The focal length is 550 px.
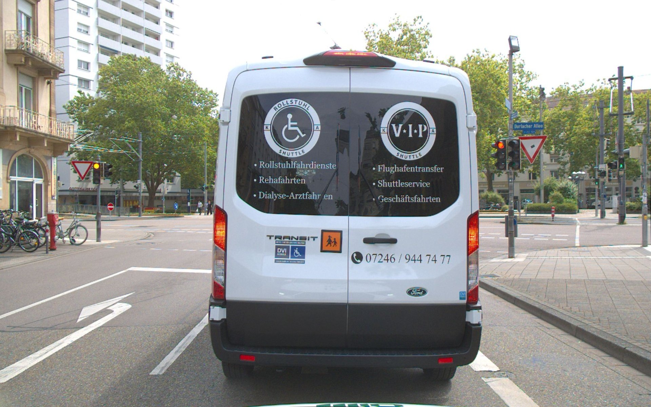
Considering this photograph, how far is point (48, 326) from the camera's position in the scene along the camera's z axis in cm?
709

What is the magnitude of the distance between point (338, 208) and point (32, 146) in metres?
28.3

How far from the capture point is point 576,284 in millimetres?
9239

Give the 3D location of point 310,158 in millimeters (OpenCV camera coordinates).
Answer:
(-146, -285, 3885)

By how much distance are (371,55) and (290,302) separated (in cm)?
173

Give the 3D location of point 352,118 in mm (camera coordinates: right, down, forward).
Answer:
(153, -539, 3796)

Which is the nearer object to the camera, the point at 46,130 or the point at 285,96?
the point at 285,96

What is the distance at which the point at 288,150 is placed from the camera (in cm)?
385

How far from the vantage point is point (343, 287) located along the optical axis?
372cm

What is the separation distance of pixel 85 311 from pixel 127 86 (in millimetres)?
73341

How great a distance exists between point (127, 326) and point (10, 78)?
945 inches

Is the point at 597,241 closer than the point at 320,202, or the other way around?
the point at 320,202

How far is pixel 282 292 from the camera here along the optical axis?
3685 millimetres

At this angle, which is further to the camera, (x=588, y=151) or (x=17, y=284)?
(x=588, y=151)

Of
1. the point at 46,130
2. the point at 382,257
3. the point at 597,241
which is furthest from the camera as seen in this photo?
the point at 46,130

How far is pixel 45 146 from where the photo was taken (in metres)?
27.7

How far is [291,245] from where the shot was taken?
375 centimetres

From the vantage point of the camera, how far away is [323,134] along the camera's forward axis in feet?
12.4

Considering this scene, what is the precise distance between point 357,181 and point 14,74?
27.9 metres

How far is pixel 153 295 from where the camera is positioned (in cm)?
932

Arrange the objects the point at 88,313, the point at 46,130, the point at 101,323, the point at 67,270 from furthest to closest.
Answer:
the point at 46,130, the point at 67,270, the point at 88,313, the point at 101,323

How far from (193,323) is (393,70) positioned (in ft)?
14.5

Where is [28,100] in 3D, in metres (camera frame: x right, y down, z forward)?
(-15.79, -4.96, 28.62)
